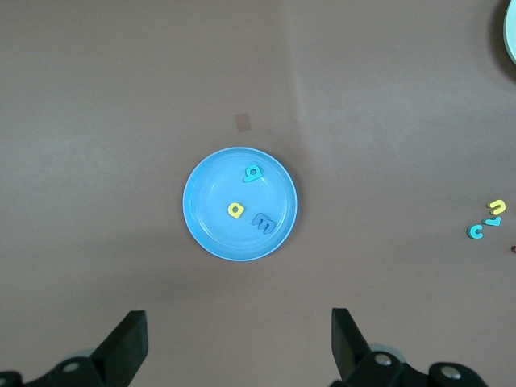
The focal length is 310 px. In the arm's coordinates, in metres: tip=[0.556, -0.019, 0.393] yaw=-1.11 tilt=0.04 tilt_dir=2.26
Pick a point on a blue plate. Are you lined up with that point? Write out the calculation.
Blue plate: pixel (239, 197)
Spot straight below the gripper: (262, 210)
Error right in the picture ≈ -0.042 m
Error up in the picture ≈ 0.024 m
Picture right, in the arm's axes = (cos(yaw), sin(yaw)) = (cos(-1.11), sin(-1.11)) = (0.445, -0.896)
Picture up, in the arm's axes = (-sin(yaw), cos(yaw)) = (0.896, 0.445)
Move = error right · picture right + error up · picture up = -0.042 · (0.445, -0.896) + 0.024 · (0.896, 0.445) = (0.003, 0.048) m
Goal = tip + move = (0.556, -0.019) + (0.003, 0.048) = (0.559, 0.029) m
Distance to move = √(0.003² + 0.048²) = 0.048 m
Lined up (within 0.02 m)? 0.048 ≥ 0.02, so no
